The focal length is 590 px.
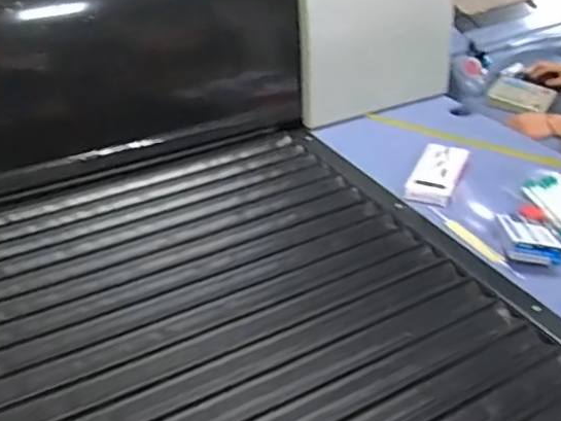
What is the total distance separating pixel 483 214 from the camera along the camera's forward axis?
3.014ft

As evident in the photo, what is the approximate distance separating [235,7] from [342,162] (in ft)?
1.646

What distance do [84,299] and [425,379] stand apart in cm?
46.6

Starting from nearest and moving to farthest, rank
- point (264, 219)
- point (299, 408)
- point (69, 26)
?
point (299, 408) → point (264, 219) → point (69, 26)

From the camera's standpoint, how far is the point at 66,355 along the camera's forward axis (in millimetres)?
727

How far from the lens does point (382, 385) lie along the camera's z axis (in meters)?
0.711

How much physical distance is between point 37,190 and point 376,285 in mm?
581

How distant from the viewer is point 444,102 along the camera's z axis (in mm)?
1237

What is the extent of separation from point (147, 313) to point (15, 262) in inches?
9.03

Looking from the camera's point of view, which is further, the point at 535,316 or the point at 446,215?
the point at 446,215

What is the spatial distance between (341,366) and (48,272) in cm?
44.1

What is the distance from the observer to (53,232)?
3.058 feet

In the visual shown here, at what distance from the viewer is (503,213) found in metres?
0.936

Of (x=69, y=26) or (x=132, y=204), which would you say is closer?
(x=132, y=204)

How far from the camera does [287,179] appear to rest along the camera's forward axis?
3.448ft

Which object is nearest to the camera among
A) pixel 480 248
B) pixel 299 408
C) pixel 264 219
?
pixel 299 408

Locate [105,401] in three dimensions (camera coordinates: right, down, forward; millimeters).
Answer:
(-195, 214, 659)

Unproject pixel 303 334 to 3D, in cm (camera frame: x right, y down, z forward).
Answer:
(2.8, 15.4, 73.7)

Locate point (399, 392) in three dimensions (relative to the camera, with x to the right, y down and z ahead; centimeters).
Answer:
(13.9, 21.2, 68.6)

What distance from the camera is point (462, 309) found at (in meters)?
0.764

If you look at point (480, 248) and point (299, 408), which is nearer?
point (299, 408)

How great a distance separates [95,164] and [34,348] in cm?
37.9

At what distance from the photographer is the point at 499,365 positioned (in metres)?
0.705
